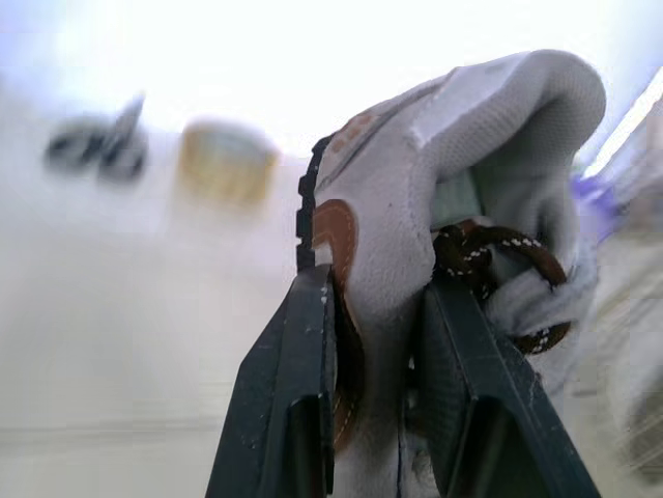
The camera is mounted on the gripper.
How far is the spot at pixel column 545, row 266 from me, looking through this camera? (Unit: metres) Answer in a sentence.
Along the camera's viewing axis, the spot at pixel column 545, row 266 is 0.081 metres out.
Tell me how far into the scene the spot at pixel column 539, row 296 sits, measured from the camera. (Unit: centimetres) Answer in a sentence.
From the viewpoint of this photo, the spot at pixel column 539, row 296 is 8.0 centimetres away.
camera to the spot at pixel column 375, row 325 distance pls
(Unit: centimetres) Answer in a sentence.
From the lens, the spot at pixel column 375, row 325 is about 7.7 centimetres away.
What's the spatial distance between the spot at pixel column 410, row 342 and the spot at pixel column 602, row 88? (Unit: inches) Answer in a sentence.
In the real scene, the spot at pixel column 410, row 342 and the spot at pixel column 602, row 88 are separated by 2.5 inches, point to point.
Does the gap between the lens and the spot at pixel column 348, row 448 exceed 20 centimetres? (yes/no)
No
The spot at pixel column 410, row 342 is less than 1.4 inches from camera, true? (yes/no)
No
